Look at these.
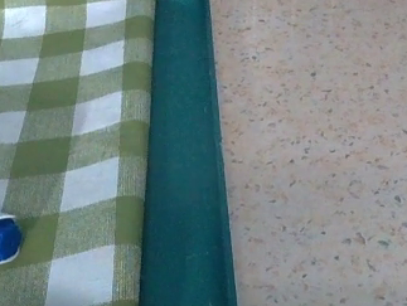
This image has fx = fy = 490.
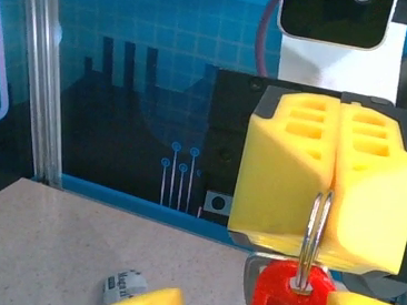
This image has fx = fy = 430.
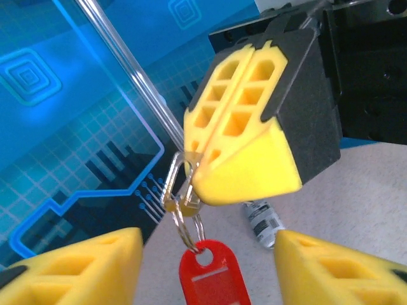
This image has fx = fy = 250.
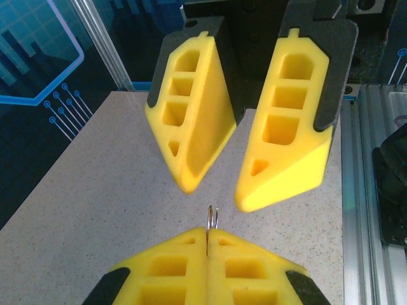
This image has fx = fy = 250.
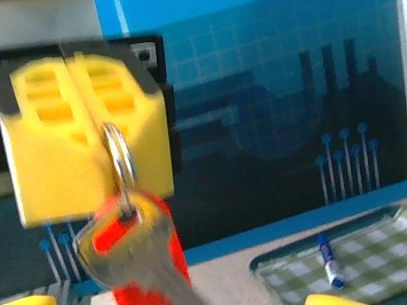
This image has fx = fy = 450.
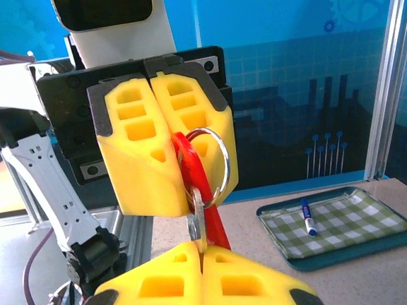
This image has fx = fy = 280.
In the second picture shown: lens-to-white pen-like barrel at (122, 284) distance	61 cm
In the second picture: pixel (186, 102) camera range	76 cm
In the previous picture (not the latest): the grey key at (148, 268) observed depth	12 cm
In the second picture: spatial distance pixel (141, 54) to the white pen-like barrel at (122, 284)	38 cm
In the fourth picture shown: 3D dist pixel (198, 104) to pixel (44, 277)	54 cm
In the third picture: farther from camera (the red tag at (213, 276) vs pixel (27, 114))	pixel (27, 114)
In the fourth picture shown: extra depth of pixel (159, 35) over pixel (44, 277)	23 cm
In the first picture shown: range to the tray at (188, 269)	18 cm
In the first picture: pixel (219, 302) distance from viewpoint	17 cm
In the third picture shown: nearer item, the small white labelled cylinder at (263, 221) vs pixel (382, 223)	pixel (382, 223)
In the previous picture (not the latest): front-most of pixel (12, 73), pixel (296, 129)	pixel (12, 73)
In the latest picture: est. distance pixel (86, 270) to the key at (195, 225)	44 cm
